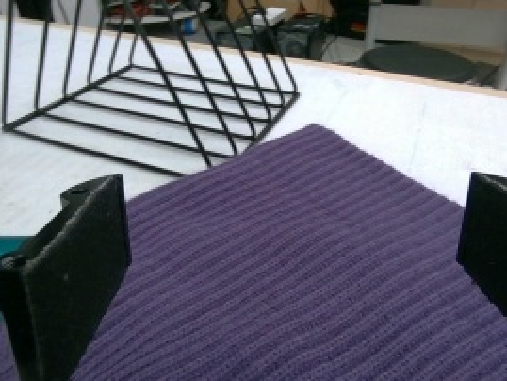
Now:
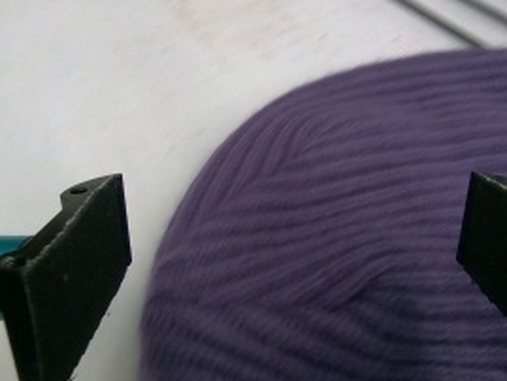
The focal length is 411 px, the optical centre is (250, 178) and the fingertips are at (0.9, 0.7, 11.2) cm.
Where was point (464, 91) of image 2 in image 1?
[168, 217]
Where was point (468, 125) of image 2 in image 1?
[174, 243]
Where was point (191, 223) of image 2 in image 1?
out of view
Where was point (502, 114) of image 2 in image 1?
[196, 226]
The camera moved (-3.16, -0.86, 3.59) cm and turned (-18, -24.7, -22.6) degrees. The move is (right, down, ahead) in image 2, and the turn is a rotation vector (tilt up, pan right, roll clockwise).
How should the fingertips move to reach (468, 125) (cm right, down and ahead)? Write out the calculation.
Match in image 1: (174, 243)
Lens distortion: small
With the camera's turn undone = (174, 243) rotated by (18, 24.7, 22.6) degrees = (358, 115)
Shift in x = 358 - 468 = -110 px
Pixels from centre = 358 - 250 = 108 px
Depth = (focal length * move right - pixels from centre * move ahead) / shift = (411 * (-3.16) - 108 * 3.59) / (-110) = (-1298.76 - 387.72) / (-110) = -1686.48 / (-110) = 15.3 cm
Right of the camera = (x - centre x) * depth / focal length = (468 - 250) * 15.3 / 411 = 8.1 cm
Down from the camera = (y - centre y) * depth / focal length = (125 - 178) * 15.3 / 411 = -2.0 cm
Offset = (right, down, depth) - fingertips = (8.1, -2.0, 15.3) - (0.9, 0.7, 11.2) = (7.2, -2.7, 4.1) cm
Between the fingers? no
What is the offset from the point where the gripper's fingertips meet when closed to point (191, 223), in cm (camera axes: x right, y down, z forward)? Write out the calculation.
Match in image 1: out of view, so can't triangulate
Depth: about 13.0 cm
Right of the camera = (x - centre x) * depth / focal length = (191 - 250) * 13.0 / 411 = -1.9 cm
Down from the camera = (y - centre y) * depth / focal length = (223 - 178) * 13.0 / 411 = 1.4 cm
Offset = (right, down, depth) - fingertips = (-1.9, 1.4, 13.0) - (0.9, 0.7, 11.2) = (-2.8, 0.7, 1.8) cm
Between the fingers? maybe
